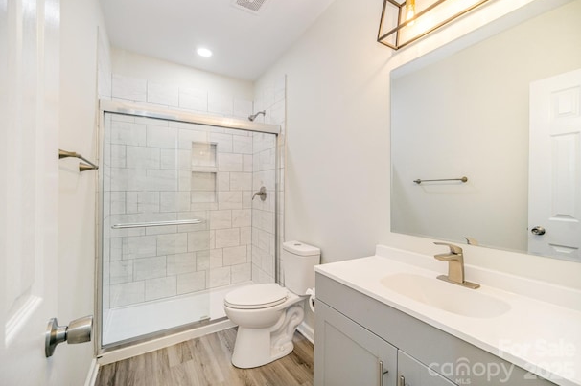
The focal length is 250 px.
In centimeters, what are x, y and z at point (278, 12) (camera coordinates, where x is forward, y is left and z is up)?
(190, 9, 139)

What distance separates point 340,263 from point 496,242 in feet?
2.14

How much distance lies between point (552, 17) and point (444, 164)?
23.8 inches

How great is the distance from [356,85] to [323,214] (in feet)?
3.05

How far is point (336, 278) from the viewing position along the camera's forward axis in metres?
1.11

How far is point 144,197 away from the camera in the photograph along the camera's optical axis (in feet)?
7.35

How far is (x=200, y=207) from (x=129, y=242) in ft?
2.25

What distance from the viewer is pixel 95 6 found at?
5.43ft

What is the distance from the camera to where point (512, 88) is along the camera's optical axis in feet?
3.14

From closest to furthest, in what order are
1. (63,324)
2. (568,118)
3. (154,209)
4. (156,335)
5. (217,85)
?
(568,118) < (63,324) < (156,335) < (154,209) < (217,85)

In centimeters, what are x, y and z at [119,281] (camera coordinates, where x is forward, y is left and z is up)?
(218, 150, -77)

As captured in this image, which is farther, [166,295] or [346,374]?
[166,295]

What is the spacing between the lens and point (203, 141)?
252 cm

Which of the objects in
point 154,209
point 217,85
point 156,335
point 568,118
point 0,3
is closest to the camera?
point 0,3

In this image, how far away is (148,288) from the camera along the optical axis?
7.71 ft

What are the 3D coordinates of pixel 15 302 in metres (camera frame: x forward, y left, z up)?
(0.36, 0.40, -0.16)

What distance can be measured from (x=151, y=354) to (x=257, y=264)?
1.30m

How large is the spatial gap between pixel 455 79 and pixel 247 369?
2.08 meters

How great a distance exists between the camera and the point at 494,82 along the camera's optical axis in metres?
1.01

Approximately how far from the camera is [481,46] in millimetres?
1039

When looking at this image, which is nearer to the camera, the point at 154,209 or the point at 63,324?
the point at 63,324

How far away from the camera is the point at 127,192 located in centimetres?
216

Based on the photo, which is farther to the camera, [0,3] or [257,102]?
[257,102]
